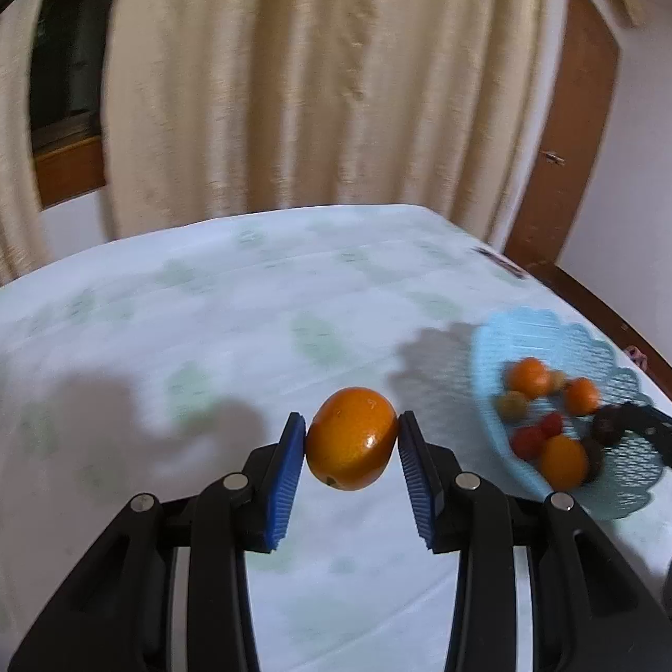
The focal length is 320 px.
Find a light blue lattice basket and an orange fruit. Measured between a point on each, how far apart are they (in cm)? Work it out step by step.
Light blue lattice basket: pixel (524, 332), depth ≈ 28.2 cm
Orange fruit: pixel (353, 433), depth ≈ 11.1 cm
Difference across the image ≈ 17.4 cm
Depth difference = 28.2 - 11.1 = 17.1 cm
Total distance = √(difference across the image² + depth difference²) = √(17.4² + 17.1²) = 24.4 cm
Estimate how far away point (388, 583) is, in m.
0.146
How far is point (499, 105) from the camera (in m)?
0.691
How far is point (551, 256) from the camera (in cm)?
202.6
